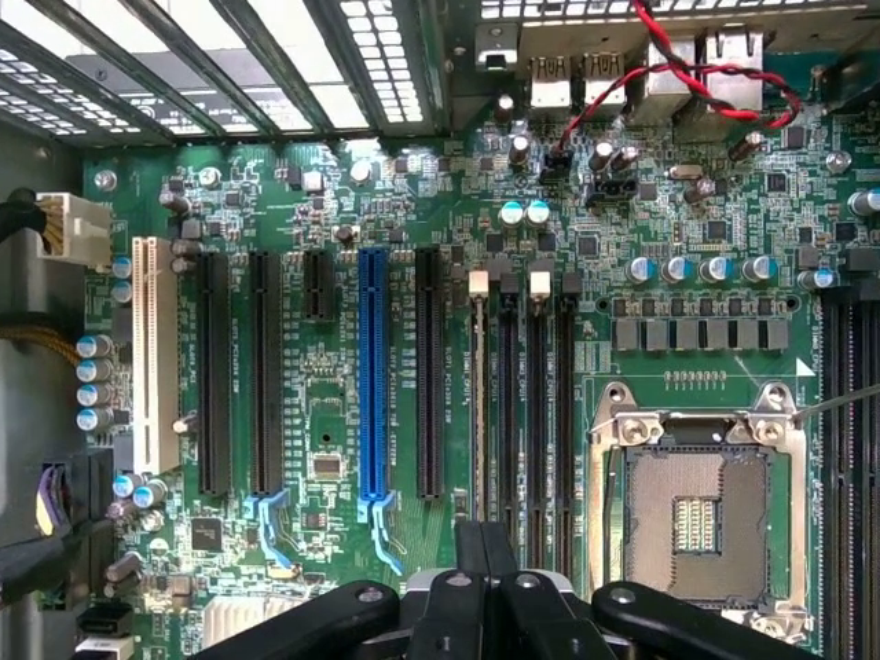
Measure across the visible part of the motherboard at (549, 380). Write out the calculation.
Actual size ≈ 27.8 cm
Edge pixels: (82, 387), (844, 377)
Apparent size = sqrt((844 - 82)^2 + (387 - 377)^2) = 762 px
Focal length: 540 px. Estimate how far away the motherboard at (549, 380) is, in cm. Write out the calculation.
Depth = focal length * actual size / apparent size = 540 * 27.8 / 762 = 19.7 cm
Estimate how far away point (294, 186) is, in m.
0.205
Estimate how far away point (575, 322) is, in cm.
19.8
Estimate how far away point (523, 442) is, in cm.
19.8
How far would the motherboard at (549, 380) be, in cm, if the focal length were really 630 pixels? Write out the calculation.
Depth = focal length * actual size / apparent size = 630 * 27.8 / 762 = 23.0 cm
